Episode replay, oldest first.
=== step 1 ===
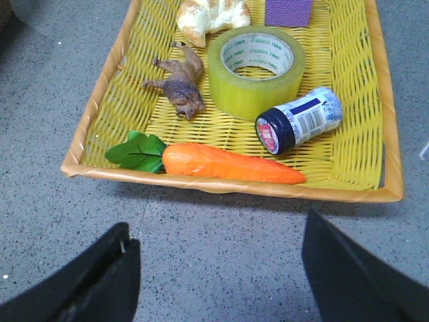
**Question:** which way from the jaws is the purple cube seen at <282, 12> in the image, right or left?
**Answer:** right

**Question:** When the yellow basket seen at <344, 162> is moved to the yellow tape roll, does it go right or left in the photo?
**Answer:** left

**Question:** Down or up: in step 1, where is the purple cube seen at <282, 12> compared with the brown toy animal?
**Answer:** up

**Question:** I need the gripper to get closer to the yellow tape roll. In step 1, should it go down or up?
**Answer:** up

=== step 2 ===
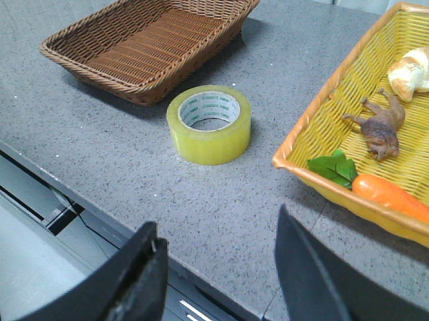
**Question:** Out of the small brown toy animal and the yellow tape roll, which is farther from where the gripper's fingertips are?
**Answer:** the small brown toy animal

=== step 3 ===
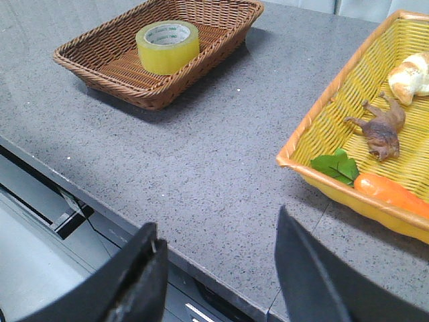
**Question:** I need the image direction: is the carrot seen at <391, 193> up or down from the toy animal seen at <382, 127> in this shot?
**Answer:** down

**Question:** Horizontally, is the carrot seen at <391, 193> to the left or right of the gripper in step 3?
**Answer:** right

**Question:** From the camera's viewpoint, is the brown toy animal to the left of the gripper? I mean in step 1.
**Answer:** yes

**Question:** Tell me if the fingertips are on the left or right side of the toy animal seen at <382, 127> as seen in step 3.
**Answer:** left

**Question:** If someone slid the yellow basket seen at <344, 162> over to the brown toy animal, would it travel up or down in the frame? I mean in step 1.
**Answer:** up

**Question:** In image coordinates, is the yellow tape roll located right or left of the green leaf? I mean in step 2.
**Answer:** left

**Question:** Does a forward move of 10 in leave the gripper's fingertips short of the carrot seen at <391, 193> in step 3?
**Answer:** no

